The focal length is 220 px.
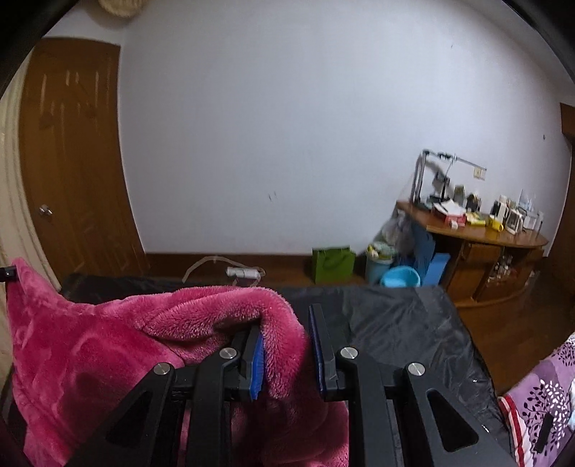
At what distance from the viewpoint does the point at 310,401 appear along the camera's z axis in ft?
0.25

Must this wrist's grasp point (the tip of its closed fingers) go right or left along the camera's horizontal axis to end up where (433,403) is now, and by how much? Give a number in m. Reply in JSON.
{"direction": "right", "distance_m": 0.046}

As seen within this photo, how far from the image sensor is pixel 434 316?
435mm

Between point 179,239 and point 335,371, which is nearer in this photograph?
point 335,371

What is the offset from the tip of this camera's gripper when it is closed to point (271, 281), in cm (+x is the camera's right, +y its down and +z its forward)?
(-16.3, 19.6, 155.1)

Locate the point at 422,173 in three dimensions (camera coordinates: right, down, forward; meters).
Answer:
(0.947, -0.565, 1.341)

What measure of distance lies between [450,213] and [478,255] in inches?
14.04

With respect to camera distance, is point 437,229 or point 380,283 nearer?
point 437,229

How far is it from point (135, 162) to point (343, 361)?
5.951 feet

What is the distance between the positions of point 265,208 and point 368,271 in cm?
86.1

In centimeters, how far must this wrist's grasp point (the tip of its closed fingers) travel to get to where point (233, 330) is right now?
4.3

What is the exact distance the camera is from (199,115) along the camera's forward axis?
3.769 ft

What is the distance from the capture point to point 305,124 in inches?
47.79

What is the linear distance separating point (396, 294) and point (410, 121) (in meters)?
1.31

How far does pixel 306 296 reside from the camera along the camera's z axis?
514 millimetres

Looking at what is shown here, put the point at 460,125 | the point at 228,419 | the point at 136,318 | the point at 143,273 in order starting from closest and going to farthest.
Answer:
1. the point at 228,419
2. the point at 136,318
3. the point at 460,125
4. the point at 143,273

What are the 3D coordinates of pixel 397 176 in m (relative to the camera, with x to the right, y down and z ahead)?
(0.742, -0.525, 1.379)

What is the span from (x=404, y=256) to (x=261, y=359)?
1618mm

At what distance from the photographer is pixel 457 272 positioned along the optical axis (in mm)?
1195

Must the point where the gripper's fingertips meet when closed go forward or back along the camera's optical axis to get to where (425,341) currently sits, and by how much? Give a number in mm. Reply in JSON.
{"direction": "forward", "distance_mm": 251}

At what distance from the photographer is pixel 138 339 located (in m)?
0.09

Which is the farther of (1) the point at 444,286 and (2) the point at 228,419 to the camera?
(1) the point at 444,286

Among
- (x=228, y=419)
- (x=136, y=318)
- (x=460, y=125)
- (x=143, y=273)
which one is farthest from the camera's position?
(x=143, y=273)

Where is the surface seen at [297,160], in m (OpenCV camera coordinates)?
(0.034, -0.577, 1.331)

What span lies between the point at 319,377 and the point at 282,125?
1.41m

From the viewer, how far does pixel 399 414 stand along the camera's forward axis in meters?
0.05

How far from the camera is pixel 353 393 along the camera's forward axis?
60 millimetres
